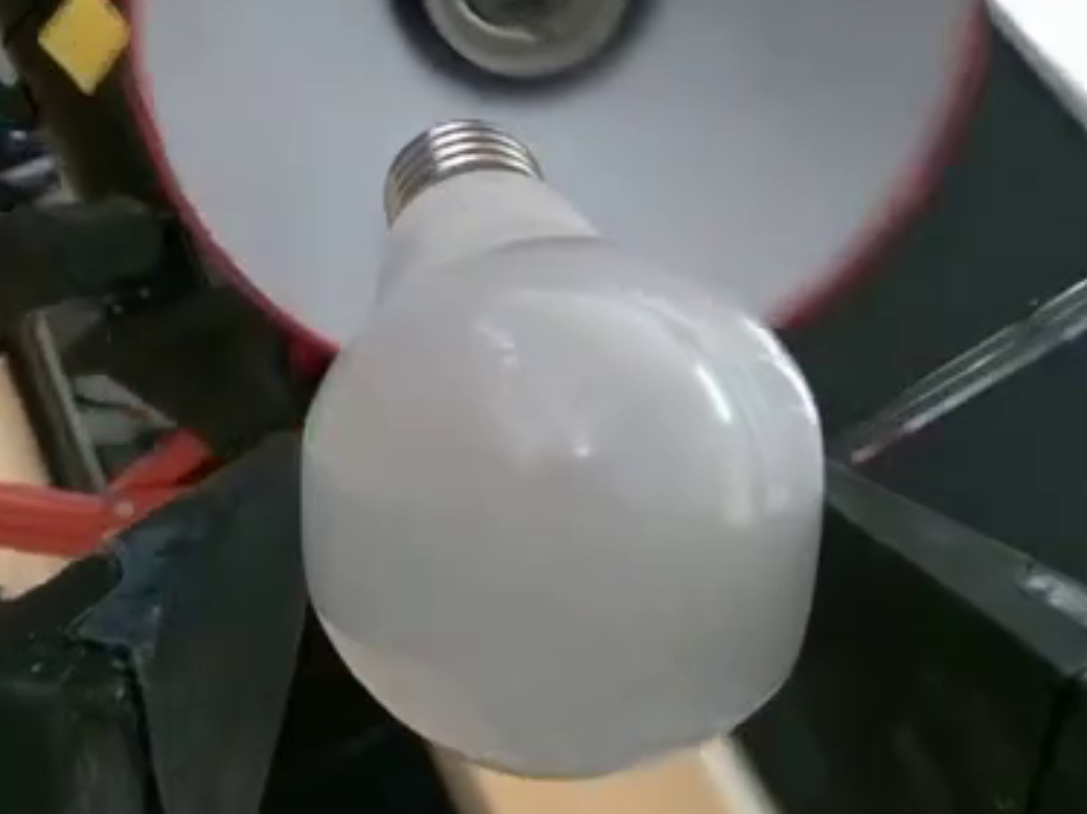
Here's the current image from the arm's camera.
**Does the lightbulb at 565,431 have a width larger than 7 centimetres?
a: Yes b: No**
b

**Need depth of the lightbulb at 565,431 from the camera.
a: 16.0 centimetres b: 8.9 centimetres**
b

